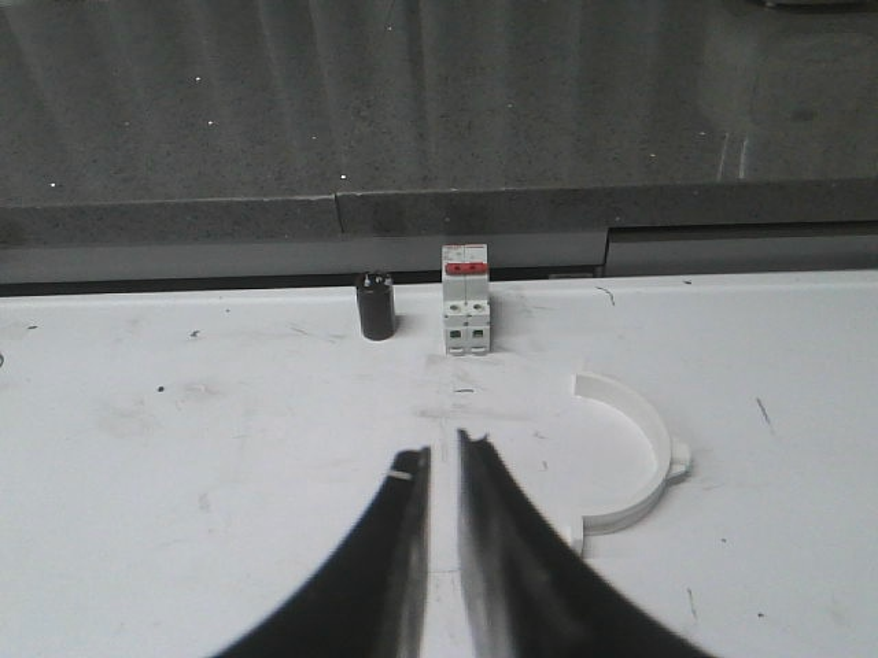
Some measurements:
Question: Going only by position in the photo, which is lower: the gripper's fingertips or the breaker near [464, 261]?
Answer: The gripper's fingertips are lower in the photo.

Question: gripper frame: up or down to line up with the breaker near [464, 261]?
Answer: It's down.

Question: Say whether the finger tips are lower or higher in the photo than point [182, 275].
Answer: The finger tips are lower in the photo.

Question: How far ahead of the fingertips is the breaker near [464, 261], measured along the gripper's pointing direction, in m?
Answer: About 0.393 m, forward only.

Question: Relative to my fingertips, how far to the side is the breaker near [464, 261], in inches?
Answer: Close to 0.6 in right.

